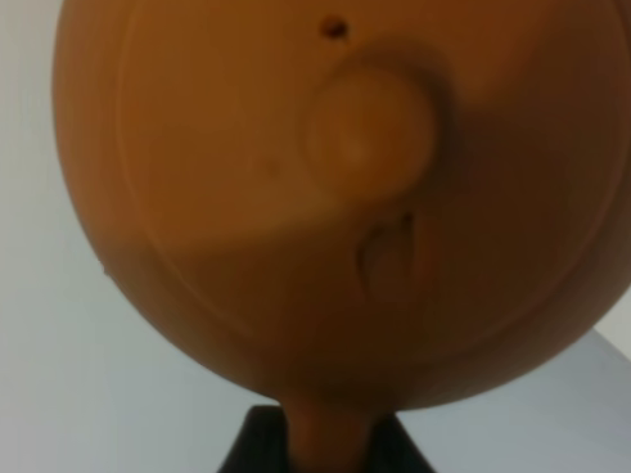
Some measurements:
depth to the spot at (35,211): 38 cm
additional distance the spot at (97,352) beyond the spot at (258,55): 30 cm
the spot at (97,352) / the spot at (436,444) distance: 19 cm
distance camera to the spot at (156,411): 40 cm
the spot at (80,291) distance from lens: 39 cm
